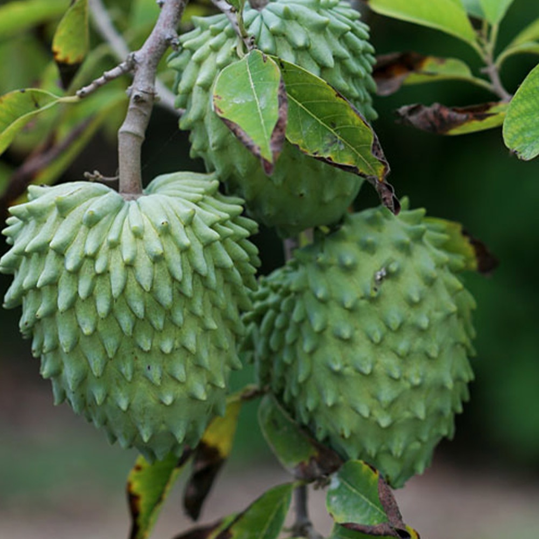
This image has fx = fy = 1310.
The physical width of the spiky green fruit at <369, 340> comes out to 9.6cm.
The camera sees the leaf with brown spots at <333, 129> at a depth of 49.0cm.
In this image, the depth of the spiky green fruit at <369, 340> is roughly 56.5cm.
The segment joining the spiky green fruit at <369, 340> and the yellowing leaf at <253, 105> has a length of 14.4cm.
